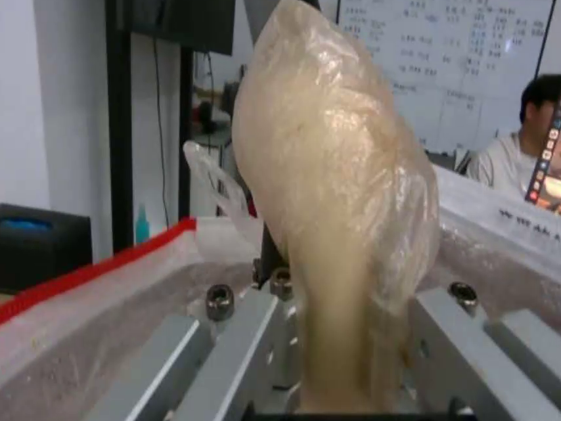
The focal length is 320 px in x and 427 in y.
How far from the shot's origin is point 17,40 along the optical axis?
2.114 feet

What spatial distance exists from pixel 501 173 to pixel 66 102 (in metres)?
1.939

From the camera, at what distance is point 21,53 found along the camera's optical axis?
65.0 centimetres

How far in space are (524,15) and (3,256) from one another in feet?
11.171

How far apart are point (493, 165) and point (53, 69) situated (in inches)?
76.04

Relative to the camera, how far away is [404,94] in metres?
2.645

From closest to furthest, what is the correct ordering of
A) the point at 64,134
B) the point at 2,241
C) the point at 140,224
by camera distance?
the point at 2,241 → the point at 64,134 → the point at 140,224

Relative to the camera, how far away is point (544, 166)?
1034 millimetres

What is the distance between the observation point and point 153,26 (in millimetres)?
809

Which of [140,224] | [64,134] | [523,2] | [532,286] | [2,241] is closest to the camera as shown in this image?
[532,286]

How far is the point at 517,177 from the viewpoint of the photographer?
1.679 m

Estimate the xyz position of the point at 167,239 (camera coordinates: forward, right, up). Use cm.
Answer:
(22.7, -8.0, -1.5)

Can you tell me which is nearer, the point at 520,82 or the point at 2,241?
the point at 2,241

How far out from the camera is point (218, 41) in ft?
4.055

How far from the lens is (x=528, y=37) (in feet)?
8.379

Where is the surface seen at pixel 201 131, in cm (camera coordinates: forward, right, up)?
(188.1, -45.8, 34.7)

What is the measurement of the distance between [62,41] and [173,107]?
25.42 inches

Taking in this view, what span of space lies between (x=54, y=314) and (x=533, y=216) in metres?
0.280

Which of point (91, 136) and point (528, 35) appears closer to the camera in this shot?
point (91, 136)

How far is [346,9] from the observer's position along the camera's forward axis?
2.506 metres

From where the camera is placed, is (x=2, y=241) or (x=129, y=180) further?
(x=129, y=180)

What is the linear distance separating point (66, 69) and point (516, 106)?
3216 mm

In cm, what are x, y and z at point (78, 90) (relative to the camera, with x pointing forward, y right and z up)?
(77.7, -48.8, 21.8)
